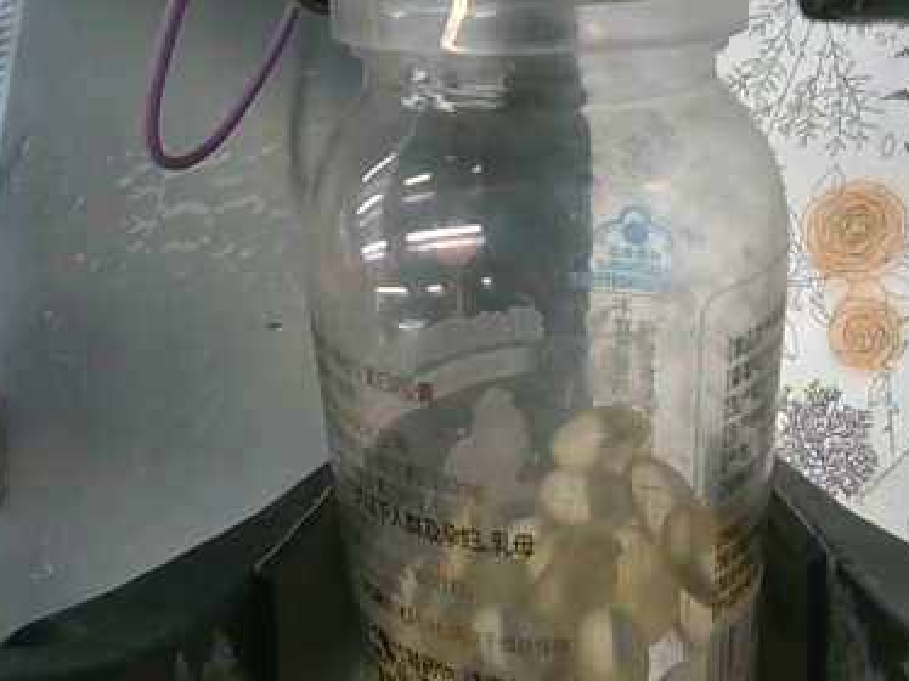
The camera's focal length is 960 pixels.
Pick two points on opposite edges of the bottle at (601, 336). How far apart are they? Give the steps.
True size ≈ 4.7 cm
Edges: (317, 336), (778, 336)
Size in pixels = 778 - 317 = 461 px
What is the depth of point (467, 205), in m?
0.09
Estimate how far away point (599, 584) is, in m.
0.09
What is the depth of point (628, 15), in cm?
7.9
